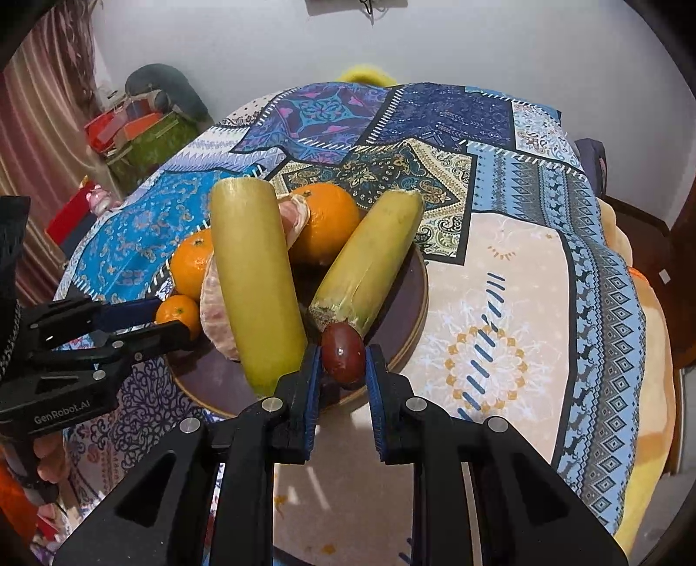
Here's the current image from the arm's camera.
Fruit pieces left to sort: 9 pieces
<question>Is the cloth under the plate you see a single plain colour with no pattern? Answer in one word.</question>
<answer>No</answer>
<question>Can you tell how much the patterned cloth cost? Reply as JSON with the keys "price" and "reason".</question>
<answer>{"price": null, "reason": "The photo can't show what the cloth cost, so I can't tell."}</answer>
<question>How far away does the small dark red fruit at (x=344, y=355) sit from the point where this was shot, in centimeters? A rough figure will do.</question>
<answer>11</answer>
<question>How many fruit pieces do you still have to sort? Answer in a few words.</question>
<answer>9 pieces</answer>
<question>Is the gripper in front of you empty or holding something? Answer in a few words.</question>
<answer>Holding something</answer>
